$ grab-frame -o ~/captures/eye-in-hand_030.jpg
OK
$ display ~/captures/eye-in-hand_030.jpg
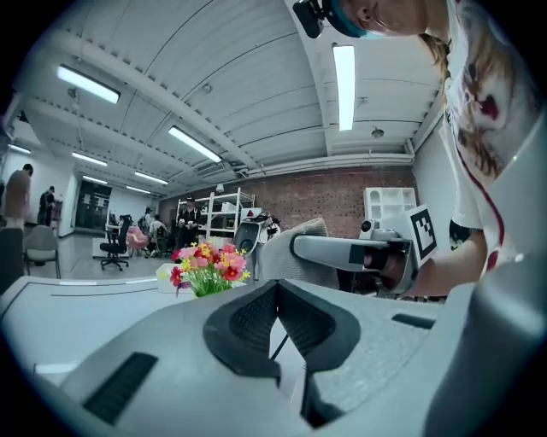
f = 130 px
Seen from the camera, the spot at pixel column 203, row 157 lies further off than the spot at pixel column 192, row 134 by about 1.0 m.
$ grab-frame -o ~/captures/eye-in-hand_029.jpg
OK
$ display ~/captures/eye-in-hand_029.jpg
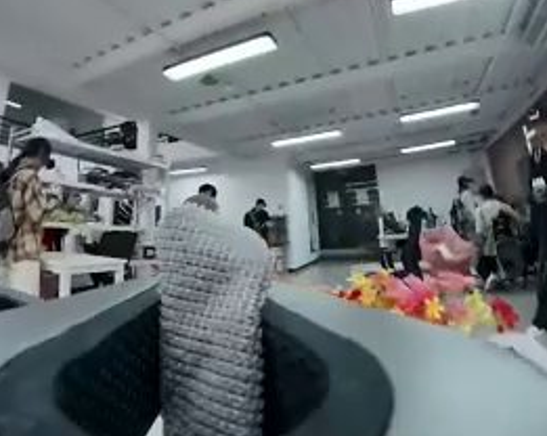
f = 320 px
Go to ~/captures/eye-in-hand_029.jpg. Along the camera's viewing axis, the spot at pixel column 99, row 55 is 2.9 m out.
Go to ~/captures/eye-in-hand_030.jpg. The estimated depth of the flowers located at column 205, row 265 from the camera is 0.2 m.
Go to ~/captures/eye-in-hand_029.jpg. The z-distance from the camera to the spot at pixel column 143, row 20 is 2.4 m.
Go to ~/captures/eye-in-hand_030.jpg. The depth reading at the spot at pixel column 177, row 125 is 1.9 m.
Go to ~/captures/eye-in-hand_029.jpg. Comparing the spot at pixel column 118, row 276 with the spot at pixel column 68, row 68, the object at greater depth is the spot at pixel column 68, row 68.
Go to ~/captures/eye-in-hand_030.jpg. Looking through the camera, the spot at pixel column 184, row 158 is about 3.2 m away.
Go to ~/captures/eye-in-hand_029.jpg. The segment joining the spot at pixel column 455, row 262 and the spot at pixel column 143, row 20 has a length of 4.9 m.
